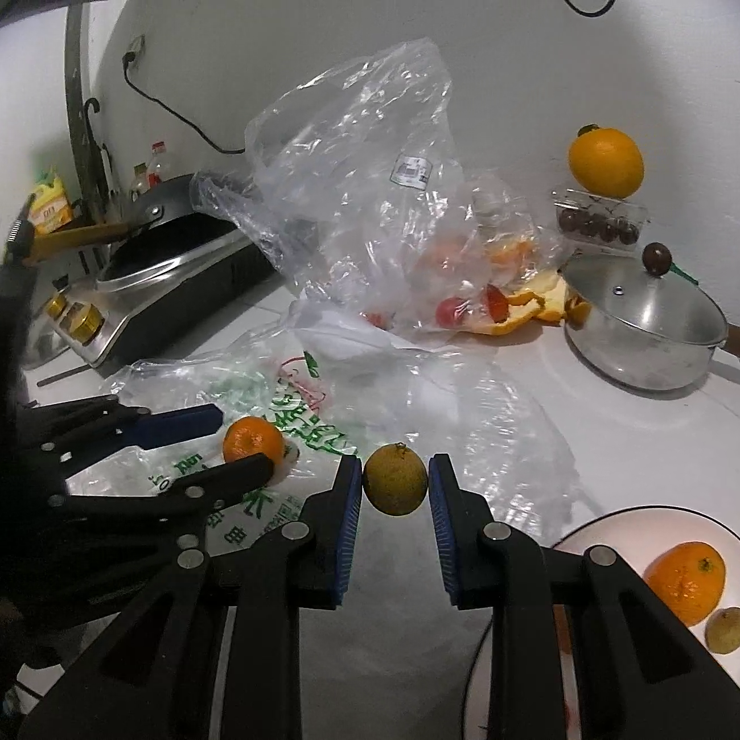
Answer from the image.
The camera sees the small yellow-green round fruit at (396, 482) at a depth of 11.4 cm.
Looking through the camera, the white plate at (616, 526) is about 13.4 cm away.
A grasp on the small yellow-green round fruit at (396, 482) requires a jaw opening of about 2.5 cm.
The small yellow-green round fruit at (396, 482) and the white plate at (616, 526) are 11.6 cm apart.
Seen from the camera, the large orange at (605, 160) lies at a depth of 28.3 cm.
